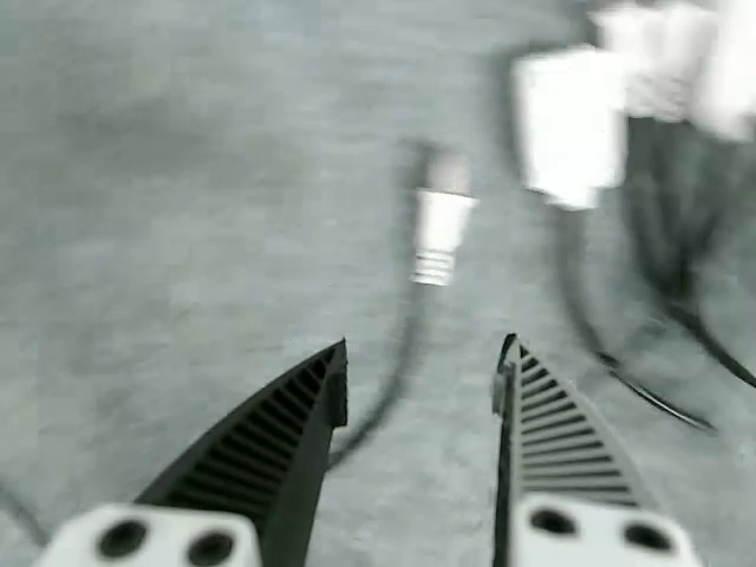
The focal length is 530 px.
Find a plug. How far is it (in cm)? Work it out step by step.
Pixel: (444, 203)
Endpoints: (418, 283), (461, 156)
Span in the image = √((461 - 418)² + (283 - 156)²) = 134 px
True span ≈ 5.5 cm
Distance from the camera = focal length · true span / span in the image = 530 · 5.5 / 134 = 21.8 cm
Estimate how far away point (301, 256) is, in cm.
23.0
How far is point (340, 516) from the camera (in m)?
0.248
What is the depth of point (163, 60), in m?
0.224
